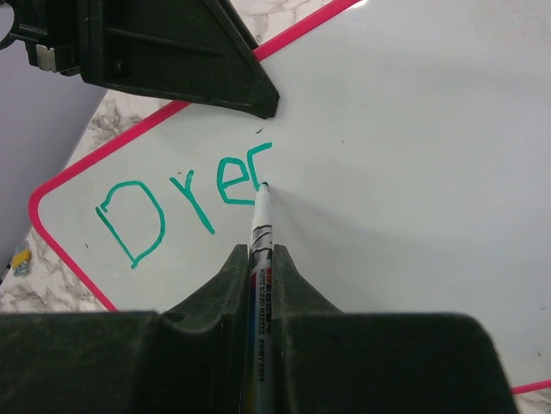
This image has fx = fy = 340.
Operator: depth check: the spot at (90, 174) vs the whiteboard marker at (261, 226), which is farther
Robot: Of the spot at (90, 174) and the whiteboard marker at (261, 226), the one sitting further away is the spot at (90, 174).
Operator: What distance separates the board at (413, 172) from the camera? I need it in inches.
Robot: The distance from the camera to the board at (413, 172) is 7.0 in.
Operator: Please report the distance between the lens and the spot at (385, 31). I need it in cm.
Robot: The camera sees the spot at (385, 31) at a depth of 15.0 cm.
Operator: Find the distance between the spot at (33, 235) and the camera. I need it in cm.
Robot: The spot at (33, 235) sits 55.4 cm from the camera.
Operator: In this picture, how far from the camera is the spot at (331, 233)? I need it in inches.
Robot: From the lens, the spot at (331, 233) is about 7.7 in away.
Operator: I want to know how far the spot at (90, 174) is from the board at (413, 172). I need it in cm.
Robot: Measured in 3D, the distance from the spot at (90, 174) to the board at (413, 172) is 18.1 cm.
